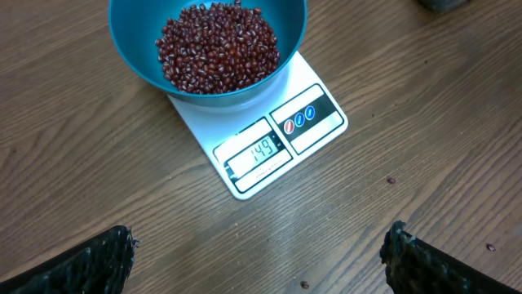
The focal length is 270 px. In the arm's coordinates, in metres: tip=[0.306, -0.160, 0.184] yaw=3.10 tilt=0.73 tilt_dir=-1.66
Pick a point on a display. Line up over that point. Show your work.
Display: pixel (262, 150)
Where the gripper would land: (253, 228)
Error right in the picture ≈ 0.008 m
Error up in the picture ≈ 0.080 m
Picture right, in the arm's axes = (cos(yaw), sin(yaw)) = (cos(3.10), sin(3.10)) = (-0.999, 0.042)
Picture up, in the arm's axes = (-sin(yaw), cos(yaw)) = (-0.042, -0.999)
Move = error right · picture right + error up · picture up = 0.008 · (-0.999, 0.042) + 0.080 · (-0.042, -0.999) = (-0.011, -0.080) m
New position = tip + move = (0.306, -0.160) + (-0.011, -0.080) = (0.295, -0.240) m
Length of the move = √((-0.011)² + (-0.080)²) = 0.081 m
Lined up to begin with (within 0.02 m)? 0.081 ≥ 0.02, so no
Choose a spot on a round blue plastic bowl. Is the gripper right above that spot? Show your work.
Round blue plastic bowl: pixel (139, 16)
Where the gripper would land: (253, 228)
Error right in the picture ≈ -0.112 m
Error up in the picture ≈ 0.193 m
Picture right, in the arm's axes = (cos(yaw), sin(yaw)) = (cos(3.10), sin(3.10)) = (-0.999, 0.042)
Picture up, in the arm's axes = (-sin(yaw), cos(yaw)) = (-0.042, -0.999)
Move = error right · picture right + error up · picture up = -0.112 · (-0.999, 0.042) + 0.193 · (-0.042, -0.999) = (0.104, -0.198) m
New position = tip + move = (0.306, -0.160) + (0.104, -0.198) = (0.410, -0.358) m
Length of the move = √(0.104² + (-0.198)²) = 0.224 m
Lined up (within 0.02 m)? 0.224 ≥ 0.02, so no
